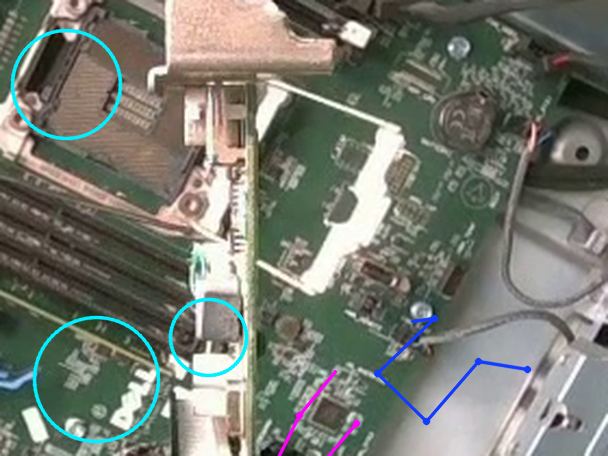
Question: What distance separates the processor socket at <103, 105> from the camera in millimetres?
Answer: approximately 308 mm

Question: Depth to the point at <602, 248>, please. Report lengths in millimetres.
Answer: approximately 371 mm

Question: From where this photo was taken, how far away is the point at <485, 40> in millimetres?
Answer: approximately 336 mm

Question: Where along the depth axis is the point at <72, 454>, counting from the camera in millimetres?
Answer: approximately 321 mm

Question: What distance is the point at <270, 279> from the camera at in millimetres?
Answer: approximately 330 mm

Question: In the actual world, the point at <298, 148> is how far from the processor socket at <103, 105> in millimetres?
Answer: approximately 75 mm

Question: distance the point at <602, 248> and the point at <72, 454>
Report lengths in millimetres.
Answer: approximately 229 mm

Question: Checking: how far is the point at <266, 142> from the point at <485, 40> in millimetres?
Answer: approximately 91 mm

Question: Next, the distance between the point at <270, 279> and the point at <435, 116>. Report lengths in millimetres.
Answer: approximately 87 mm

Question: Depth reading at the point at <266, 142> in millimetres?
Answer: approximately 322 mm

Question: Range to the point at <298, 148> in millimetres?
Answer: approximately 327 mm

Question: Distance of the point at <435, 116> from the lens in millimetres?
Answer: approximately 334 mm

